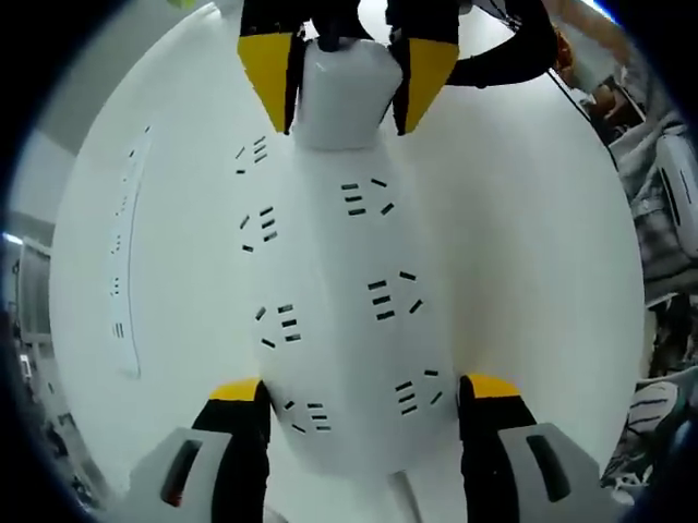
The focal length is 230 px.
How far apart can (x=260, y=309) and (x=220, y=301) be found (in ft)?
0.16

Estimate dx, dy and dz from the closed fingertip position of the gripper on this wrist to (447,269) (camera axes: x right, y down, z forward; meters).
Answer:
(0.052, -0.053, 0.000)

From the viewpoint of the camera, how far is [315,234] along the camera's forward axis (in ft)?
0.31

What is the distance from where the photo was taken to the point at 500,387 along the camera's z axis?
0.249ft

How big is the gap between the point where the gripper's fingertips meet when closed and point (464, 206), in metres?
0.11

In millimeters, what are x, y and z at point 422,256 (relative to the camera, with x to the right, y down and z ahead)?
(28, -8, 101)

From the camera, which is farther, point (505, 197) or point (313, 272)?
point (505, 197)

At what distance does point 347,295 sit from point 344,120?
74mm

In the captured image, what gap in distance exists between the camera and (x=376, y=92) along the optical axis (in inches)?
2.60

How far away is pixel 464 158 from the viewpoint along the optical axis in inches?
5.17

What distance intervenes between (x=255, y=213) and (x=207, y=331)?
3.31 inches

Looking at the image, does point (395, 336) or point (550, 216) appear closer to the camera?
point (395, 336)

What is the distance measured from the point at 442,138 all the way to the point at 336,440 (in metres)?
0.19

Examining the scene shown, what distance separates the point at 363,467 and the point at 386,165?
148mm

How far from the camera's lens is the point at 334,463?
0.277 feet

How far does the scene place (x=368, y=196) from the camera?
9.8 centimetres

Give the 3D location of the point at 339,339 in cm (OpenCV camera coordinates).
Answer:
(-0.8, 2.6, 9.1)

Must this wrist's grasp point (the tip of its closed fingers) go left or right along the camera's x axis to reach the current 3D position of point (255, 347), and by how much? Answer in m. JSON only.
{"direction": "left", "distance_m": 0.046}

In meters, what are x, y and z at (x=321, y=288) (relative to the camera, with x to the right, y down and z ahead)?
(-0.016, 0.005, 0.093)

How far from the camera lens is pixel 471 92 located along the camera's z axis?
139 millimetres

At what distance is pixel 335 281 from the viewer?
93 millimetres

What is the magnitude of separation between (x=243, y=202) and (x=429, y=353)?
0.388 feet

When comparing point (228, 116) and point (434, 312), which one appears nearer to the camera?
point (434, 312)

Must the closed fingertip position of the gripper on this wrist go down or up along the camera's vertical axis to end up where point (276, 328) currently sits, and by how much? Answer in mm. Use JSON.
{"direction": "up", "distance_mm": 27}

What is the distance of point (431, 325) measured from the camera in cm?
9.8
